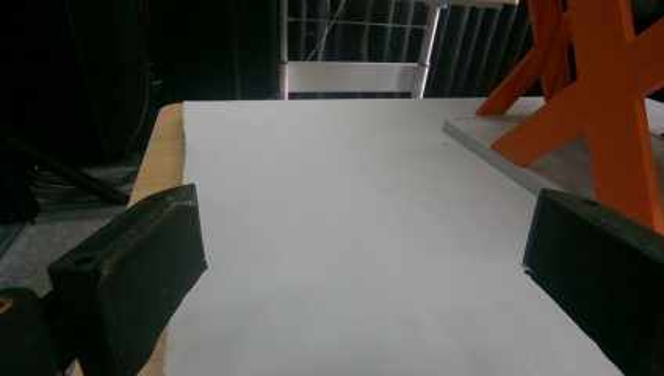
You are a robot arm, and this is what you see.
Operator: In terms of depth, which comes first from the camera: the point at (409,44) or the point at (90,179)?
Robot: The point at (90,179) is the nearer one.
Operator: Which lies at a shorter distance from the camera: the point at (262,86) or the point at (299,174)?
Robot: The point at (299,174) is closer to the camera.
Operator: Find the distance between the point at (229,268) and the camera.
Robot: That's 17.7 centimeters.
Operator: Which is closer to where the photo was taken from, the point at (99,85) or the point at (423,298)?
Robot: The point at (423,298), by the look of it.
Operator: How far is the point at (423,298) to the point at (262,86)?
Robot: My estimate is 176.4 centimeters.
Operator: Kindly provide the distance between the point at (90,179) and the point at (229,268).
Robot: Estimated: 127.5 centimeters.
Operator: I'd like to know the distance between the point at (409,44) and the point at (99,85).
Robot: My estimate is 170.4 centimeters.
